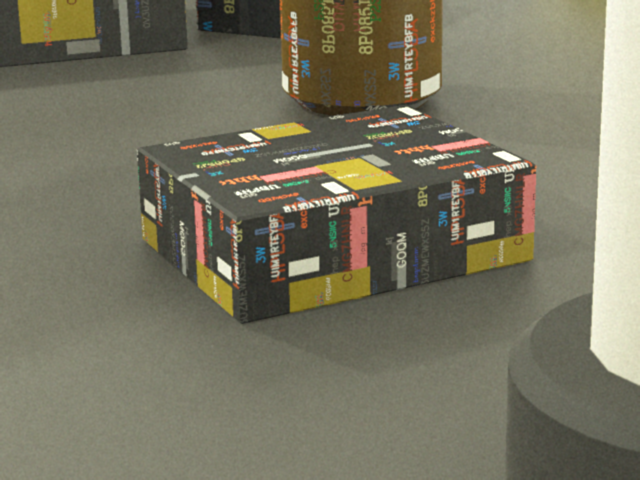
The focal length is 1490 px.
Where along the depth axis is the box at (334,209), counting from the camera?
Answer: The depth is 0.39 metres.
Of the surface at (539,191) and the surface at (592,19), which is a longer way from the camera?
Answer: The surface at (592,19).
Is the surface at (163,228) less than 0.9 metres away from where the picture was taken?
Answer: yes
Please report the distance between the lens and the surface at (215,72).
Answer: Looks like 0.64 metres.
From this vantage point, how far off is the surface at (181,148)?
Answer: Depth: 0.43 metres.
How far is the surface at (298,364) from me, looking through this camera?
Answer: It's 0.36 metres away.
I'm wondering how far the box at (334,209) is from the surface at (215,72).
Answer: I'd say 0.26 metres.
